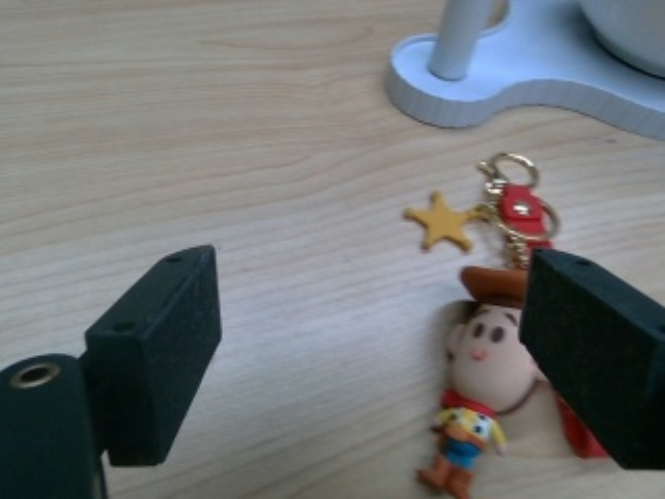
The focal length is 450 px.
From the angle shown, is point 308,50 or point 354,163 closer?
point 354,163

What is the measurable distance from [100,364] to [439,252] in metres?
0.14

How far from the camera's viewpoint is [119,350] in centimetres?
6.3

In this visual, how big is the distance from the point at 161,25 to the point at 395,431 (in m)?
0.24

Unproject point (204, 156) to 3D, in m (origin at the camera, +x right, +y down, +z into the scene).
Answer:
(-0.055, -0.040, 0.194)

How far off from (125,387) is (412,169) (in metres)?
0.16

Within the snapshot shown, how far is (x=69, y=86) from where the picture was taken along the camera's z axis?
0.21 m

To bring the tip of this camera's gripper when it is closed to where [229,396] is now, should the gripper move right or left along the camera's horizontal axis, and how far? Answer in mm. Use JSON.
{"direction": "left", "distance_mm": 41}

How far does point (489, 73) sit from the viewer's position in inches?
8.98

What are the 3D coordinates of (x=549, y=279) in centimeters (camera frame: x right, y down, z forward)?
(4.3, 0.6, 8.9)

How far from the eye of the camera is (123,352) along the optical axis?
6.3 cm

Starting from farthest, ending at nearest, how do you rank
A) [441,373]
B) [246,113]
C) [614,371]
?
[246,113]
[441,373]
[614,371]

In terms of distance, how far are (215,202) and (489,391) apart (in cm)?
12.2

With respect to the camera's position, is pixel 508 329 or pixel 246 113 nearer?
pixel 508 329

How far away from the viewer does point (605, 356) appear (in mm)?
74

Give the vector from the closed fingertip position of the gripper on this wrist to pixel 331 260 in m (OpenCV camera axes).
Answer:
(-0.010, -0.002, 0.059)

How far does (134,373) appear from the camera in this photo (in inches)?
2.52

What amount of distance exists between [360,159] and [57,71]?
0.15 meters

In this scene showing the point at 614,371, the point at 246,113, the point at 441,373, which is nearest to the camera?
the point at 614,371

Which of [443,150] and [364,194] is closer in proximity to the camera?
[364,194]

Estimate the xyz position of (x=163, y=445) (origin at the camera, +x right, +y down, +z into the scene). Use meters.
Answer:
(-0.026, 0.030, 0.069)

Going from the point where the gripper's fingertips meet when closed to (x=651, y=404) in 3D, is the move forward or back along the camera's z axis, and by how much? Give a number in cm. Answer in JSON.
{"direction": "back", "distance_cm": 4.6}

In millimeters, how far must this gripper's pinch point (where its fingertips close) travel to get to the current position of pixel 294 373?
52

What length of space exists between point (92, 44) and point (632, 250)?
276mm

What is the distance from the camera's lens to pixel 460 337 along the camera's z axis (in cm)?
14.8

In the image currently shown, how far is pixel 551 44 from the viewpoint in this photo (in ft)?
0.82

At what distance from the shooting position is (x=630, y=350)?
69mm
